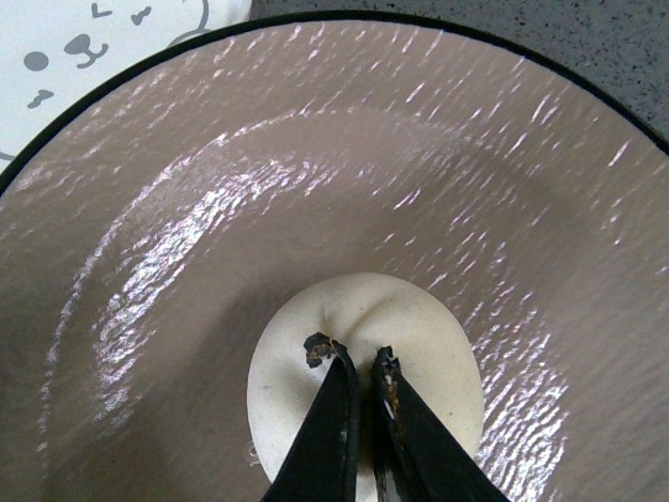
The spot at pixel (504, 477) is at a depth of 13.1 cm.
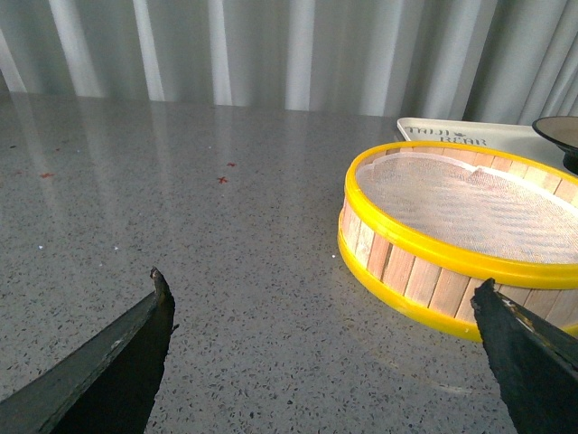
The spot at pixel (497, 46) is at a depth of 66.0 cm.
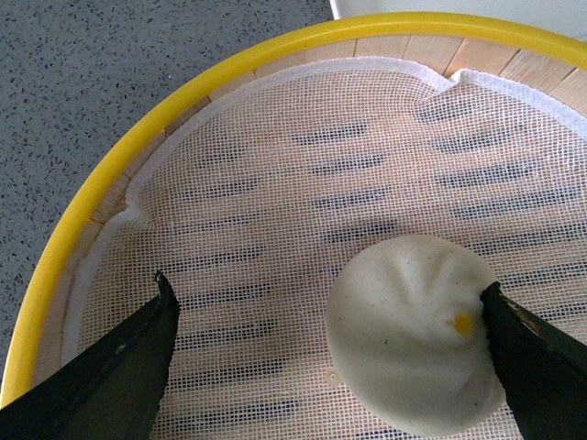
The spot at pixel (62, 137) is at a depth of 18.4 cm.
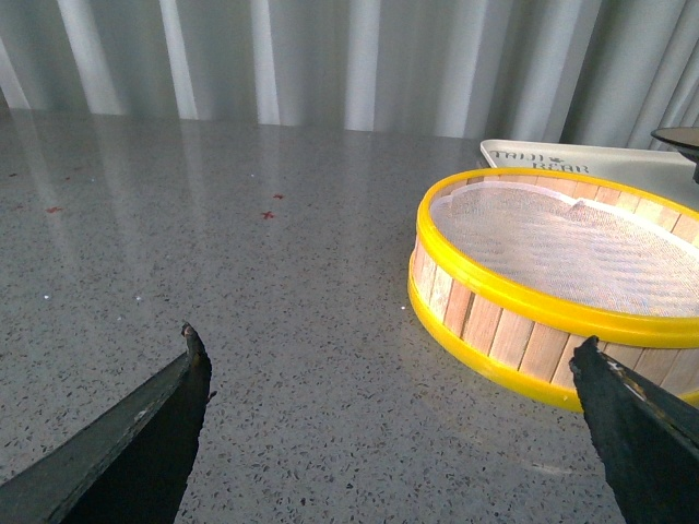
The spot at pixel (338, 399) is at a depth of 24.3 cm.
